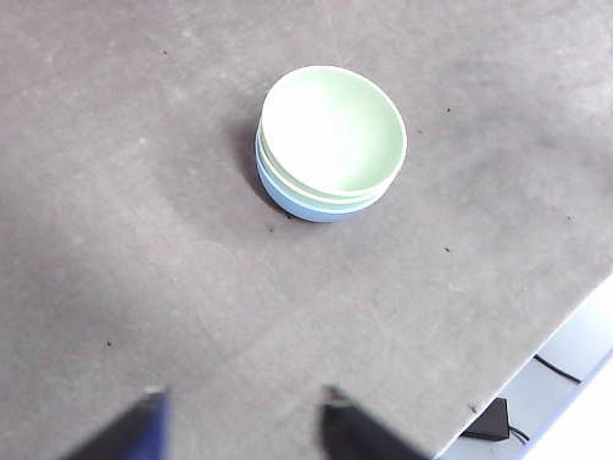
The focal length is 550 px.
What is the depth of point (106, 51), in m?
0.615
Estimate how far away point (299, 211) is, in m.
0.537
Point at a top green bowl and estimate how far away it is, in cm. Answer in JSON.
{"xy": [334, 131], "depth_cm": 56.9}
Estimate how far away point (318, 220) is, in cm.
54.3
